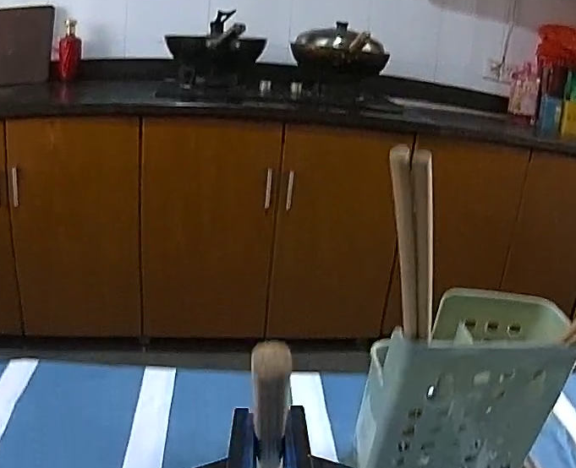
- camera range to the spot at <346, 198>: 1.49 metres
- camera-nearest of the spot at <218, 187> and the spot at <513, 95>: the spot at <218, 187>
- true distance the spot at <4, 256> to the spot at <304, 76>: 1.08 metres
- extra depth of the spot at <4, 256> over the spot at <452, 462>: 1.04 metres
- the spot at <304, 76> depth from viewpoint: 1.65 metres
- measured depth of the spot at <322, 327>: 1.63 metres
